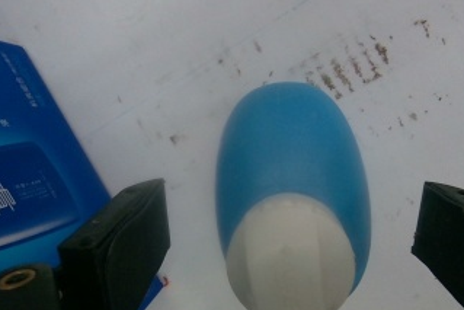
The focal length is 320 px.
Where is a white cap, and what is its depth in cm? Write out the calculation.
Pixel: (290, 255)
Edges: (245, 304), (345, 235)
Size in pixels = √((345 − 245)² + (304 − 235)²) = 121 px
Physical size ≈ 3.0 cm
Depth = focal length × physical size ÷ size in pixels = 320 × 3.0 ÷ 121 = 7.9 cm
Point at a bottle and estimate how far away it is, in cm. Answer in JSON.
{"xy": [294, 205], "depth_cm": 7.9}
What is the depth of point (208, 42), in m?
0.252
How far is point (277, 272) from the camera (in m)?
0.072
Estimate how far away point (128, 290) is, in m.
0.075
